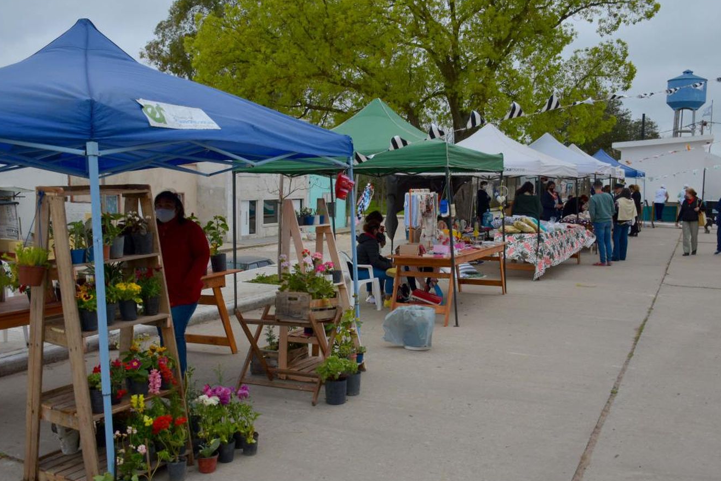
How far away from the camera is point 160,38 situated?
119ft

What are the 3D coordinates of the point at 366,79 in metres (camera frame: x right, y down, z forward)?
(0.17, -4.26, 18.48)

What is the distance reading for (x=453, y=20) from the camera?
59.9 feet

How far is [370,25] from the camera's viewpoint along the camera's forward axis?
58.2 ft

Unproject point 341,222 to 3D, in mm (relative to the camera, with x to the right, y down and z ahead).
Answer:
(-697, -646, 24914)

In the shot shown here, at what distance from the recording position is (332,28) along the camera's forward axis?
18.0 m

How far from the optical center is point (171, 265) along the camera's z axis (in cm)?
548

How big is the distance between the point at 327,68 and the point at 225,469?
1497 cm

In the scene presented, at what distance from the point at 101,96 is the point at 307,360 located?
11.5ft

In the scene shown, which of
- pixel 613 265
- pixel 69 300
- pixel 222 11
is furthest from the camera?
pixel 222 11

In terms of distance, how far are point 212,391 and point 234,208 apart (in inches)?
158

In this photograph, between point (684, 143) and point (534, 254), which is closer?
point (534, 254)

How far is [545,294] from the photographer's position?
11.4m

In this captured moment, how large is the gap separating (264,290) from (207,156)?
5.72 meters

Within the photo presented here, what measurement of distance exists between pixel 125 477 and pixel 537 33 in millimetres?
17435

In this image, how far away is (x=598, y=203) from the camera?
15178mm

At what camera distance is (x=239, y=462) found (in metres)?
4.54

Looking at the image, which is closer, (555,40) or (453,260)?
(453,260)

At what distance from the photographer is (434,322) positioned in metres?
7.76

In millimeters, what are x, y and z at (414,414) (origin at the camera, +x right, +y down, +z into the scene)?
(426, 1377, 5457)

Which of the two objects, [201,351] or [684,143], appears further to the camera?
[684,143]

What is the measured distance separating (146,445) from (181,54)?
34581mm

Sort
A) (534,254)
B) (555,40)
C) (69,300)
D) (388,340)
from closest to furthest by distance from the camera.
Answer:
(69,300) → (388,340) → (534,254) → (555,40)
